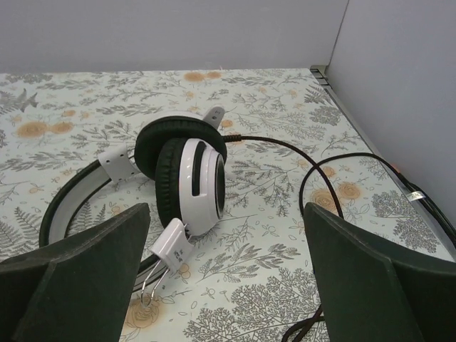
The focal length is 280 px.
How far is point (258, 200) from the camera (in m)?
0.346
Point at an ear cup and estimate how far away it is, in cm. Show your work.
Pixel: (168, 163)
Endpoints: (155, 181), (178, 182)
Span in the image = √((178 - 155)² + (182 - 181)²) = 23 px
Actual span ≈ 2.1 cm
Depth = focal length · actual span / span in the image = 280 · 2.1 / 23 = 25.6 cm
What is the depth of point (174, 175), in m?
0.251
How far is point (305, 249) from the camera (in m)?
0.303
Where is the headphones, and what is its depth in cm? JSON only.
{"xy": [179, 147], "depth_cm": 26.5}
